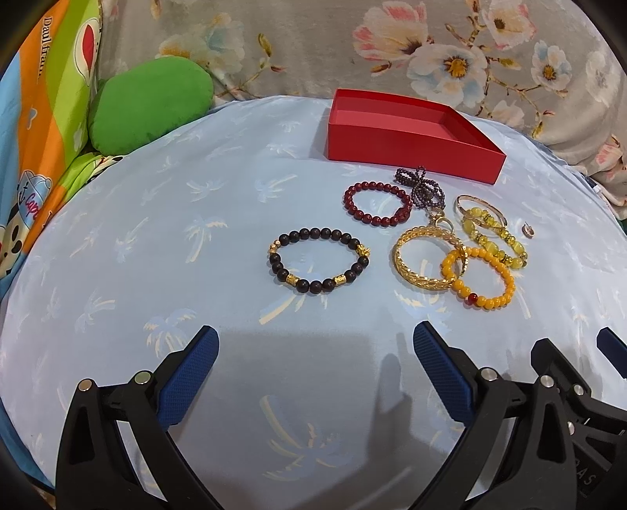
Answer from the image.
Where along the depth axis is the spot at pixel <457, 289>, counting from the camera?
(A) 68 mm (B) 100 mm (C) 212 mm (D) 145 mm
(D)
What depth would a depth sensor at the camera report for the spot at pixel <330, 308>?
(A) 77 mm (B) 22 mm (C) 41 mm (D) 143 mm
(D)
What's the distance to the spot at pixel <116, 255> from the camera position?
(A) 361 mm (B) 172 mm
(B)
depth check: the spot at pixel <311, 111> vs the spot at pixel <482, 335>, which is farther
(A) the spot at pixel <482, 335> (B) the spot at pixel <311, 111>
(B)
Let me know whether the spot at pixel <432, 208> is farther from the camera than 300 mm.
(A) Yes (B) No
(B)
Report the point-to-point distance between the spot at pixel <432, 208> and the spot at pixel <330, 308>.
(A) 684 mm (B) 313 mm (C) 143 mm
(C)
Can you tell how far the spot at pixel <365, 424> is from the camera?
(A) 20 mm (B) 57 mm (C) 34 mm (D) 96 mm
(D)
